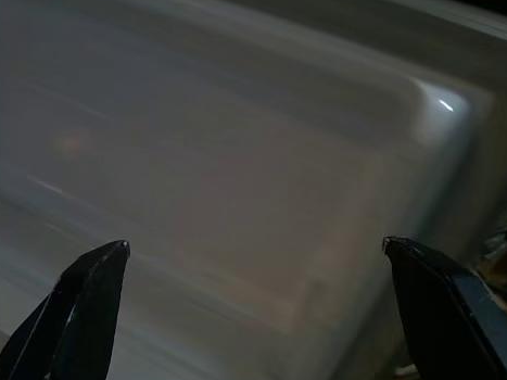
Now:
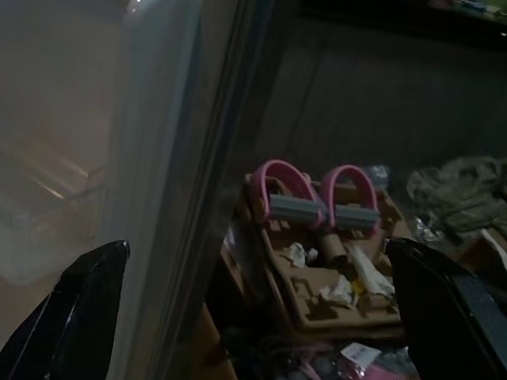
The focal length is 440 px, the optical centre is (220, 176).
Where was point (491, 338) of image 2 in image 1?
on the gripper
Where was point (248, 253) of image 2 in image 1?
hidden
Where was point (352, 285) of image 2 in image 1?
hidden
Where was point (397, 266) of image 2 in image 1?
on the gripper
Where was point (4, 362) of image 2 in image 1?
on the gripper
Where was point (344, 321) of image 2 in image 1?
hidden
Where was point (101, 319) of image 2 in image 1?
on the gripper
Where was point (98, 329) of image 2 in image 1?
on the gripper
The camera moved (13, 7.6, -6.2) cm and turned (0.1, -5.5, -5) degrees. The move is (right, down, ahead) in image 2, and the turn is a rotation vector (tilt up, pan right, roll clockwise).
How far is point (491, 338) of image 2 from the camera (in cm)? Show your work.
Match in image 1: it moves with the camera, so can't triangulate
Depth ≈ 7.1 cm
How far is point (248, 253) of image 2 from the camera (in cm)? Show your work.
Match in image 1: hidden, so can't triangulate
Depth ≈ 76.0 cm
